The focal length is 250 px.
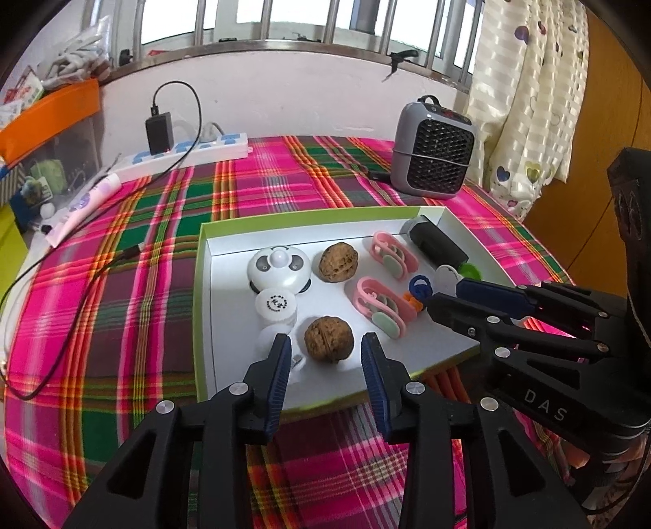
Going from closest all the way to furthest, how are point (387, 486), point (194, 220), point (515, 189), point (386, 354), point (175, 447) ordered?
1. point (175, 447)
2. point (387, 486)
3. point (386, 354)
4. point (194, 220)
5. point (515, 189)

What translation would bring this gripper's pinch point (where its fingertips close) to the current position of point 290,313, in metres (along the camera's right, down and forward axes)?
(-0.021, -0.012, 0.018)

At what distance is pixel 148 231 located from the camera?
0.215 metres

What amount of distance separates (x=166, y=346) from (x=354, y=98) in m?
0.595

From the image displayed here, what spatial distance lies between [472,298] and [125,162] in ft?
1.672

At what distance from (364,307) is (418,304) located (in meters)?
0.040

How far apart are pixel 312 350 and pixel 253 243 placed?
109 millimetres

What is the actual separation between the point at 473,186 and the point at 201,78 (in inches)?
23.50

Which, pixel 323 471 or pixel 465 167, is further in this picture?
pixel 465 167

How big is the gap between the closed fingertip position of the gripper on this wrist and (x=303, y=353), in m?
0.029

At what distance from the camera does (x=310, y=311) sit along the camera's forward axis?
17.4cm

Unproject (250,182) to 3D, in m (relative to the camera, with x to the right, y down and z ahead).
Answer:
(-0.096, -0.120, 0.294)

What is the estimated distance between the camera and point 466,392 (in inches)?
5.60

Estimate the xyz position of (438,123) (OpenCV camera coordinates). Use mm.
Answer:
(137, -186, 242)

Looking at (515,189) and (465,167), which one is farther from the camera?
(515,189)

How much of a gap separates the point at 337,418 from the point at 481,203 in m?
0.412

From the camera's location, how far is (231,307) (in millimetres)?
168

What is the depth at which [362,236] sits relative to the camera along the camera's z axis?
0.771 ft

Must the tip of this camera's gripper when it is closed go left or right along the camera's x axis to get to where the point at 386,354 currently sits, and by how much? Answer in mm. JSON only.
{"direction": "right", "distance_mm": 41}

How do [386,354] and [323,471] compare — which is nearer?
[323,471]

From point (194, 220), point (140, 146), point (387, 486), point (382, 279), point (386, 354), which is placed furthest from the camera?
point (140, 146)

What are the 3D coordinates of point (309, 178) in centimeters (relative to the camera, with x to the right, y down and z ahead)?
(-2.1, -13.1, 31.6)

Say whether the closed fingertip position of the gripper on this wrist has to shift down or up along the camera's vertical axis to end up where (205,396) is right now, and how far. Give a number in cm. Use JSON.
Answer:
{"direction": "down", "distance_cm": 2.2}

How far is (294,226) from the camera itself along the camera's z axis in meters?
0.204

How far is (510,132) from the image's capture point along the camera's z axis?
490 mm

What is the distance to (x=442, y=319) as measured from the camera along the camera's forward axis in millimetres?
137

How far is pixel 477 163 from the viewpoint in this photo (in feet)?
1.987
